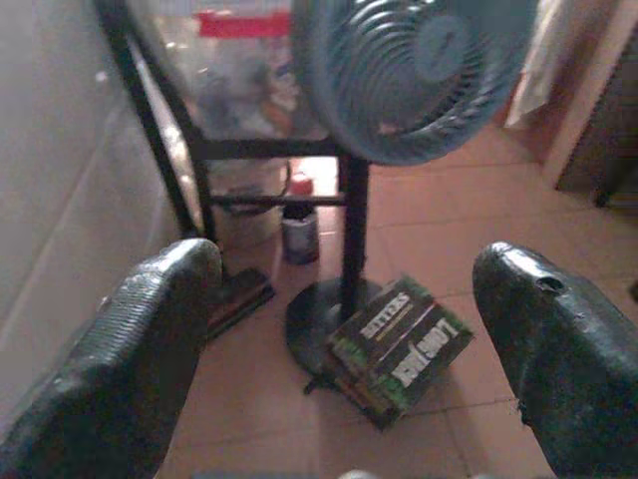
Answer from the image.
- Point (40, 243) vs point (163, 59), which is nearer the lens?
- Point (40, 243).
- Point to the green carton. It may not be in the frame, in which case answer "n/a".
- (399, 350)
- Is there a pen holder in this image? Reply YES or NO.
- NO.
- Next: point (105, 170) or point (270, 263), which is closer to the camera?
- Point (105, 170).
